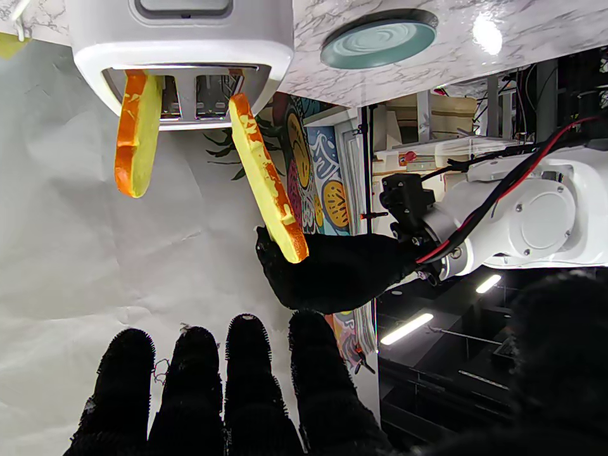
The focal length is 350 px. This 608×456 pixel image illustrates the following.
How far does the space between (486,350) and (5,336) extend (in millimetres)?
4317

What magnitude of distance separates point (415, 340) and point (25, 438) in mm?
4075

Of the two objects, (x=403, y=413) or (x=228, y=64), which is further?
(x=403, y=413)

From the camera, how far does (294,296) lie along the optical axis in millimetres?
321

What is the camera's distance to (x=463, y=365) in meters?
3.776

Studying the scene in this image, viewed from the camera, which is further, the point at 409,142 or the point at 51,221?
the point at 409,142

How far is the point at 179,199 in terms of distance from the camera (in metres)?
0.911

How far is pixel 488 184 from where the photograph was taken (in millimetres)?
362

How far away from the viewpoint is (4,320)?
0.614m

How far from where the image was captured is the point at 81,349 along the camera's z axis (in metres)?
0.679

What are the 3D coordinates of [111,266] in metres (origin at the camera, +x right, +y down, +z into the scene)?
(-0.455, 0.091, 0.762)

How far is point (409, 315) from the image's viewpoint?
184.82 inches

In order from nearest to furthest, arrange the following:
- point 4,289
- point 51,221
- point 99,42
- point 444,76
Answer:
1. point 99,42
2. point 4,289
3. point 51,221
4. point 444,76

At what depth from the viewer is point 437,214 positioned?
0.355 metres

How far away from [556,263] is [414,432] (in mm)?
2785

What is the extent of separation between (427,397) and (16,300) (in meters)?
3.575

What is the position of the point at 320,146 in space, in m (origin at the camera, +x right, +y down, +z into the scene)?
(0.058, -0.323, 1.401)

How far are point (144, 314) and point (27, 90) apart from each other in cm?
57.1

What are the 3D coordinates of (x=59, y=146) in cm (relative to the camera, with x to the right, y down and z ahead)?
(-57.1, -19.2, 74.0)

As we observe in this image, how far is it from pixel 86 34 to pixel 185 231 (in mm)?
776

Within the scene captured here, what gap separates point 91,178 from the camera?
2.570 feet

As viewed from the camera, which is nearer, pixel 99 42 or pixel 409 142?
pixel 99 42

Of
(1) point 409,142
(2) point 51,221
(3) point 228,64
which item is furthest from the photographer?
(1) point 409,142
